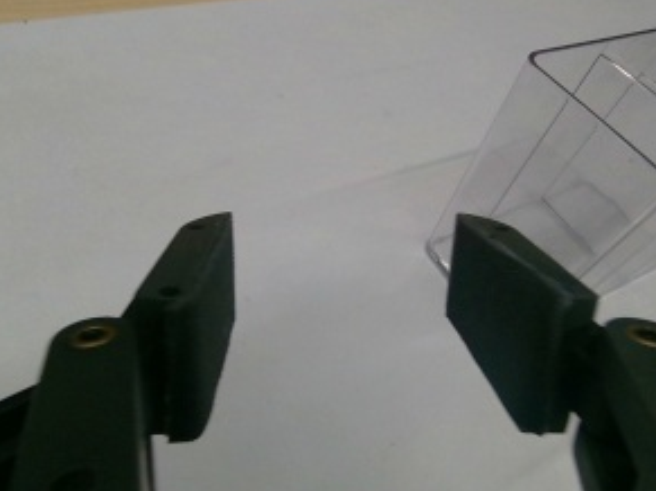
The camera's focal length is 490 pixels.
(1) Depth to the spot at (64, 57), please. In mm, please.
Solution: It's 273 mm away.
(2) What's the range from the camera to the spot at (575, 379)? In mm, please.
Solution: Close to 80 mm.
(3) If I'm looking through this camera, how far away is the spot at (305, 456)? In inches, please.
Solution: Maybe 7 in.
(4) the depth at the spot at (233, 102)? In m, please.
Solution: The camera is 0.28 m from the spot at (233, 102).
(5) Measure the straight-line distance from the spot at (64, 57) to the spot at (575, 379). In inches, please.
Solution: The distance is about 12 in.
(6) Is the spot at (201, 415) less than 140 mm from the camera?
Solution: Yep
